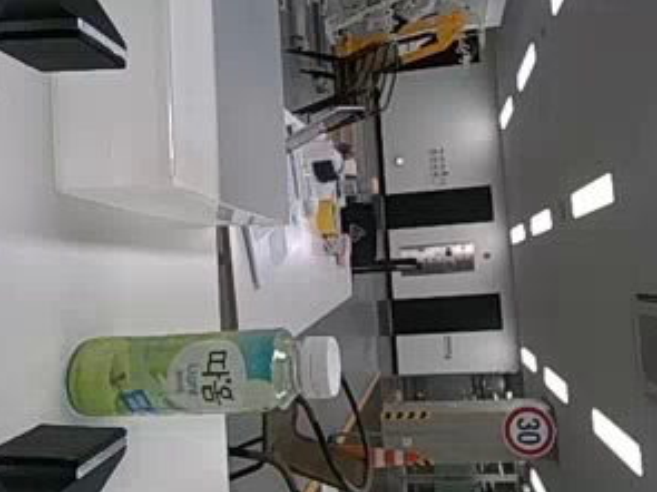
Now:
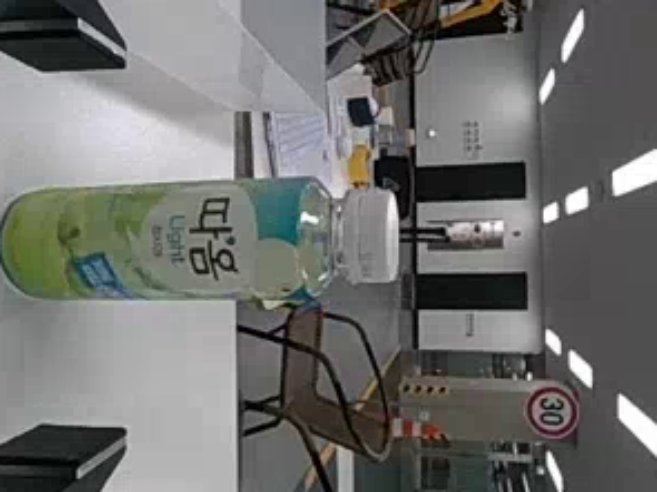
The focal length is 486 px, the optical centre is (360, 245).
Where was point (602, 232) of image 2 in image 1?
[567, 253]
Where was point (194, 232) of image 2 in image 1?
[204, 375]
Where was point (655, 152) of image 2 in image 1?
[607, 177]
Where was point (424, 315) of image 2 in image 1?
[402, 340]
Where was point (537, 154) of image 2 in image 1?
[502, 178]
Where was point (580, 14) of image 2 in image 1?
[531, 47]
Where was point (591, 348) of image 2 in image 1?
[564, 365]
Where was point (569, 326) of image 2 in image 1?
[542, 344]
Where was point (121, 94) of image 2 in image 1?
[135, 247]
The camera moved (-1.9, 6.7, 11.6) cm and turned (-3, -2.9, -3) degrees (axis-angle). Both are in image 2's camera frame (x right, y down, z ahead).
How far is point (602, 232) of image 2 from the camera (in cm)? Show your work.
Same point in image 1: (567, 253)
Lens distortion: small
With the camera's turn undone = (567, 253) rotated by (3, 2.9, 3) degrees = (597, 239)
Parallax in y = 239 - 232 = 7 px, too small to triangulate
Estimated depth ≈ 540.2 cm
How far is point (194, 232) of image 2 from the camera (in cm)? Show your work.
Same point in image 1: (204, 375)
Lens distortion: small
With the camera's turn undone = (204, 375) rotated by (3, 2.9, 3) degrees = (227, 339)
Parallax in y = 339 - 232 = 107 px
Pixels from centre = 339 - 245 = 94 px
Depth = (focal length · move down - pixels from centre · move ahead) / parallax = (486 · 6.7 - 94 · 11.6) / 107 = (3256.2 - 1090.4) / 107 = 2165.8 / 107 = 20.2 cm
